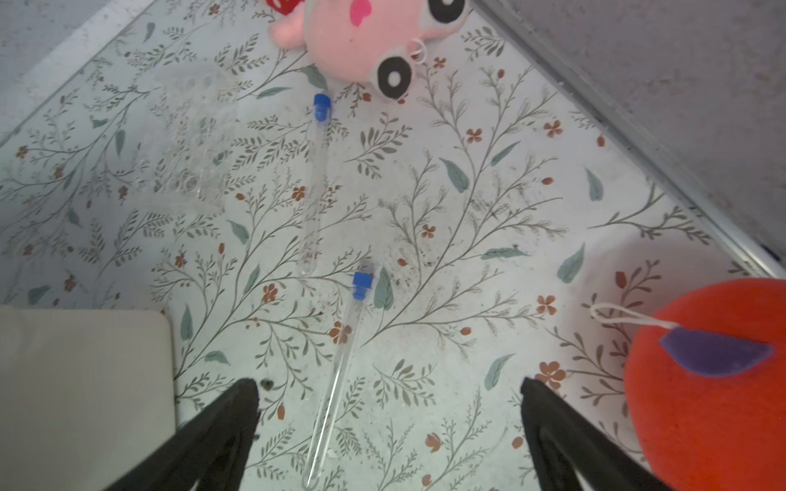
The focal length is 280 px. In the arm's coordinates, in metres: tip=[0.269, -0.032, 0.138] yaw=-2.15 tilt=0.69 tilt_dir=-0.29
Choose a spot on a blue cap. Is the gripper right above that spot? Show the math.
Blue cap: pixel (323, 103)
Where the gripper would land: (425, 339)
Error right in the image ≈ -0.087 m
Error up in the image ≈ 0.197 m
Image right, in the arm's axes = (cos(yaw), sin(yaw)) = (cos(-2.15), sin(-2.15)) = (-0.547, -0.837)
Image up, in the arm's axes = (-sin(yaw), cos(yaw)) = (0.837, -0.547)
Move = error right · image right + error up · image up = -0.087 · (-0.547, -0.837) + 0.197 · (0.837, -0.547) = (0.212, -0.035) m
Goal = tip + move = (0.269, -0.032) + (0.212, -0.035) = (0.481, -0.067) m
Length of the move = √(0.212² + (-0.035)²) = 0.215 m
Lined up (within 0.02 m)? 0.215 ≥ 0.02, so no
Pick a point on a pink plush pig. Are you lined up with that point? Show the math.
Pink plush pig: pixel (364, 38)
Where the gripper would land: (425, 339)
Error right in the image ≈ -0.031 m
Error up in the image ≈ 0.204 m
Image right, in the arm's axes = (cos(yaw), sin(yaw)) = (cos(-2.15), sin(-2.15)) = (-0.547, -0.837)
Image up, in the arm's axes = (-sin(yaw), cos(yaw)) = (0.837, -0.547)
Move = error right · image right + error up · image up = -0.031 · (-0.547, -0.837) + 0.204 · (0.837, -0.547) = (0.188, -0.086) m
Goal = tip + move = (0.269, -0.032) + (0.188, -0.086) = (0.457, -0.118) m
Length of the move = √(0.188² + (-0.086)²) = 0.207 m
Lined up (within 0.02 m)? 0.207 ≥ 0.02, so no
